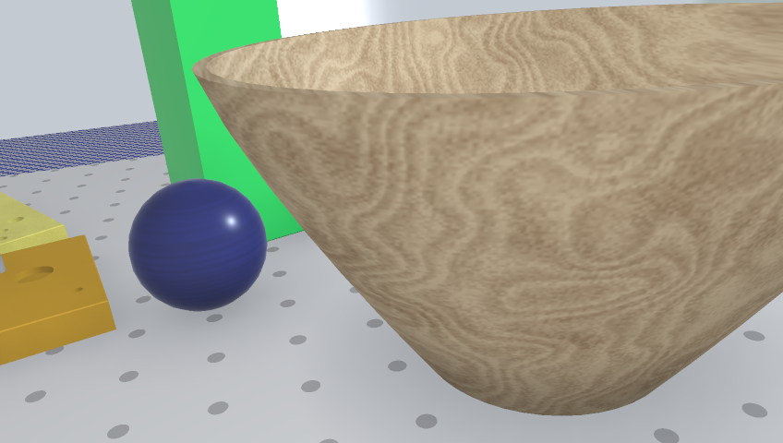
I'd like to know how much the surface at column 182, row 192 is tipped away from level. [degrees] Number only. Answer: 18
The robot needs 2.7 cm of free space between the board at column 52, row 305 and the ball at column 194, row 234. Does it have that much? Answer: No
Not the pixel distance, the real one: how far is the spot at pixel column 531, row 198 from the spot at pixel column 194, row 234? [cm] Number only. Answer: 16.3
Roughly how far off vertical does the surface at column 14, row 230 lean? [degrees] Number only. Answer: 90
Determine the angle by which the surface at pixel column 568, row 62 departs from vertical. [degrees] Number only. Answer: 26
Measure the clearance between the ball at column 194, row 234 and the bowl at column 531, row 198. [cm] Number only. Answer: 4.0
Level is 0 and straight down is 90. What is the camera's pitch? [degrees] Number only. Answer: 22
